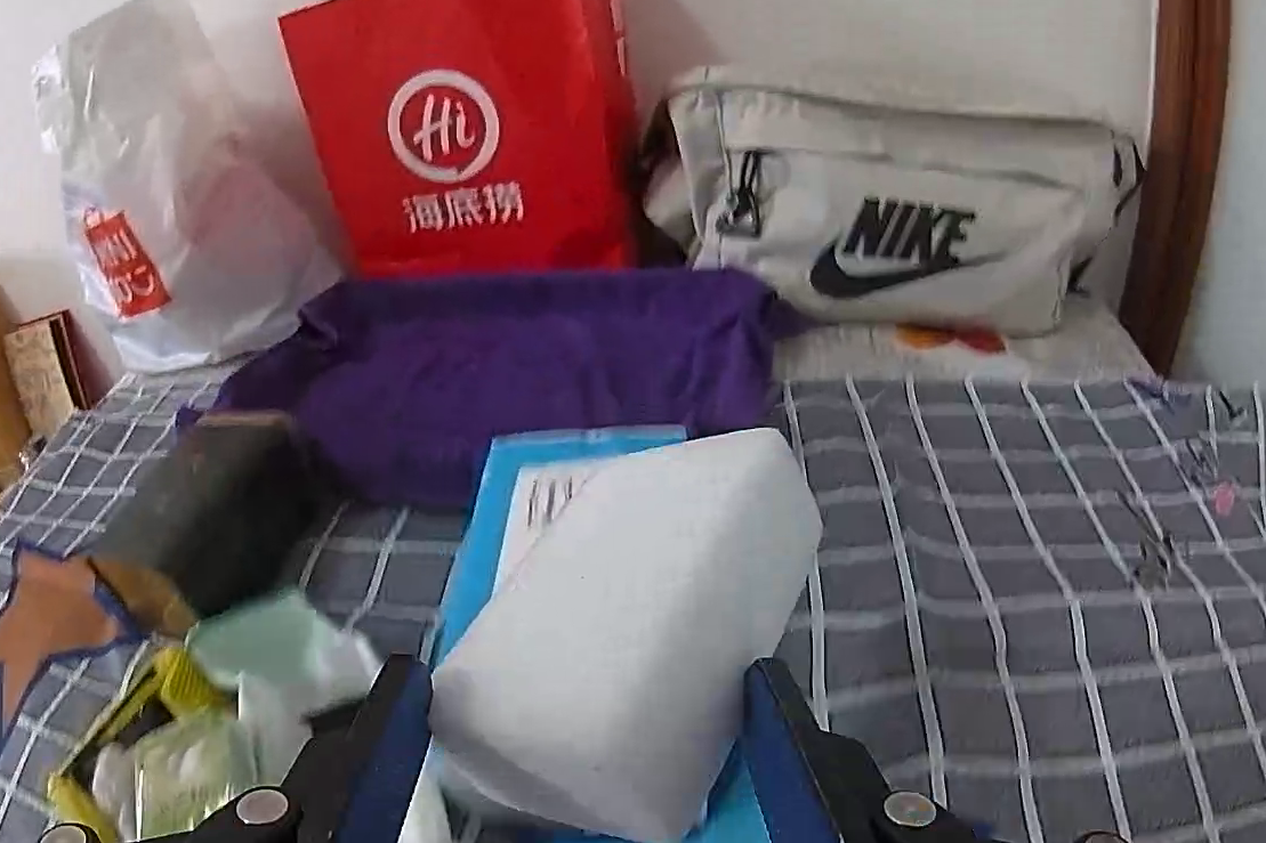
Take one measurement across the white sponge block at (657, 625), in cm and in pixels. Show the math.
Actual span ~ 4.7 cm
Edges: (519, 565), (747, 665)
Apparent span = sqrt((747 - 519)**2 + (665 - 565)**2) = 249 px
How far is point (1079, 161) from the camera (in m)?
0.363
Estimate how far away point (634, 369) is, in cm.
43.7
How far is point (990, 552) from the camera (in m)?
0.295
